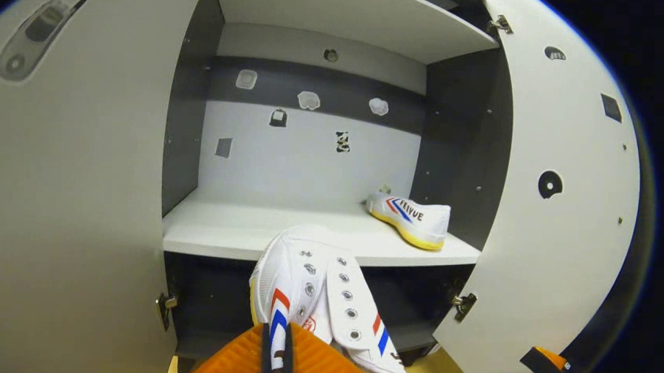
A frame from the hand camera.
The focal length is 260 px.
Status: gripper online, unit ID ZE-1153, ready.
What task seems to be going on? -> A gripper seems to be putting a pair of shoes away in a cabinet.
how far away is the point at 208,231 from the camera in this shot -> It's about 255 mm away.
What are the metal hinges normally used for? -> They let a door swing open and closed.
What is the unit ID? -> ZE-1153
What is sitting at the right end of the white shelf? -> A white sneaker
